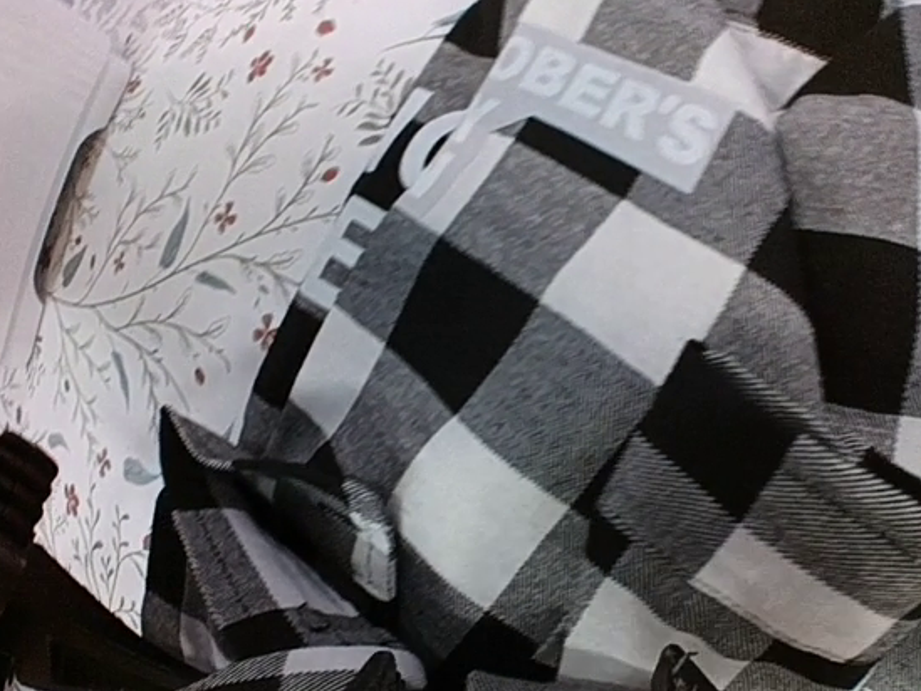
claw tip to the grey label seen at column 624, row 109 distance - 138 mm
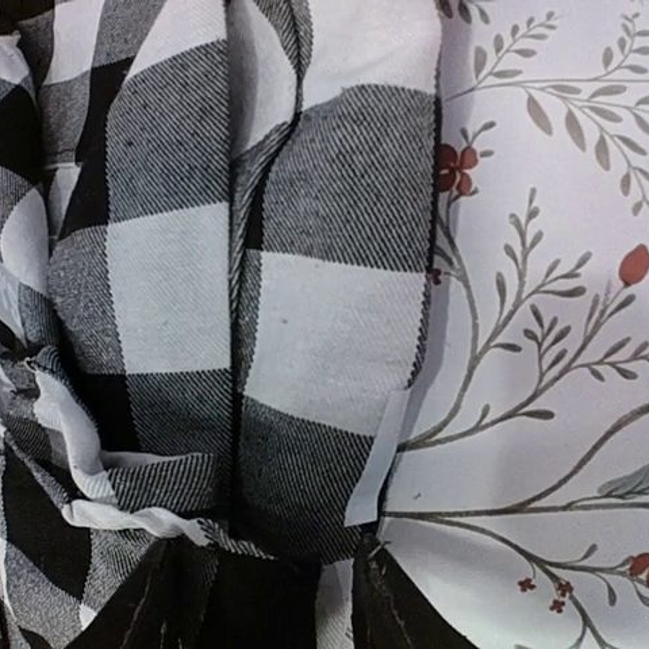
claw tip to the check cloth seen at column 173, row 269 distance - 69 mm
